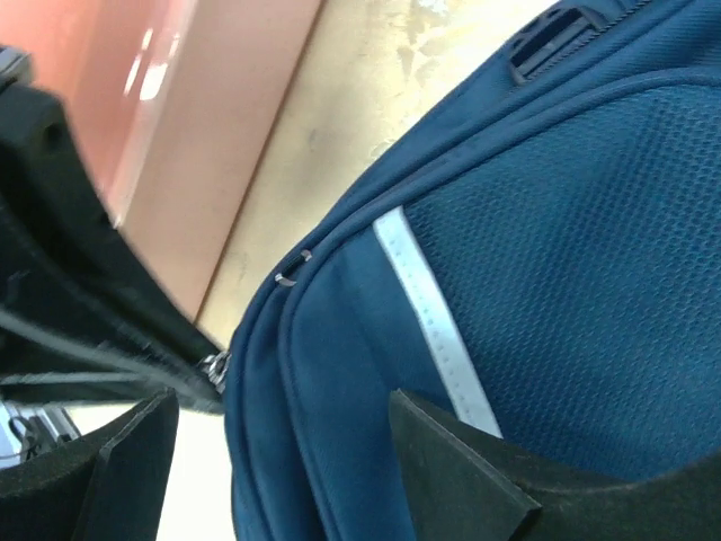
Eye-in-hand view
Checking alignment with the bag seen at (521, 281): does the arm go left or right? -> right
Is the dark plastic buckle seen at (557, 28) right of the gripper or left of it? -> right
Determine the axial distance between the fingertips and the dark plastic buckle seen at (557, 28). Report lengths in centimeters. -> 7.2 centimeters
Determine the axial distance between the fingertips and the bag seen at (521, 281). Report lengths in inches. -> 0.5 inches
